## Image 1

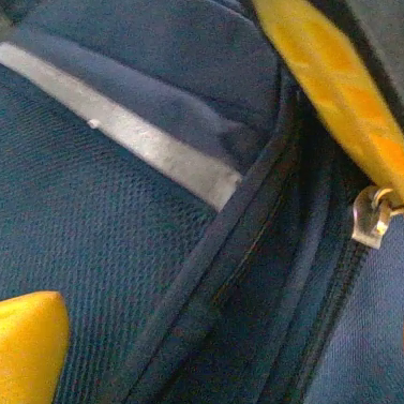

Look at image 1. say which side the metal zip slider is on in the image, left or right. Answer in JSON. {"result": "right"}
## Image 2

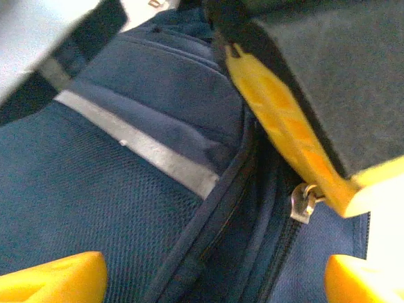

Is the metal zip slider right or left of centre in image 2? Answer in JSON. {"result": "right"}
